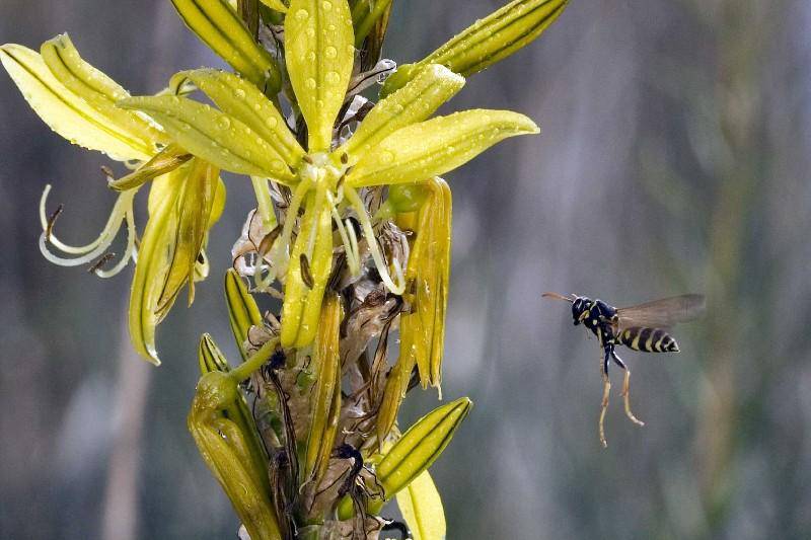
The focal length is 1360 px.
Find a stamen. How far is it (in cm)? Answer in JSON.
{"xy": [374, 243], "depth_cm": 15.7}
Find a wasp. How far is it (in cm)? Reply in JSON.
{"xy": [630, 333], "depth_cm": 19.5}
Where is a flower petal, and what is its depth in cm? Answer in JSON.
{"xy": [429, 284], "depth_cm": 16.7}
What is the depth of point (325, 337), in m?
0.161
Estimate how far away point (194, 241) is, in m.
0.168
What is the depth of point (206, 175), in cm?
16.8
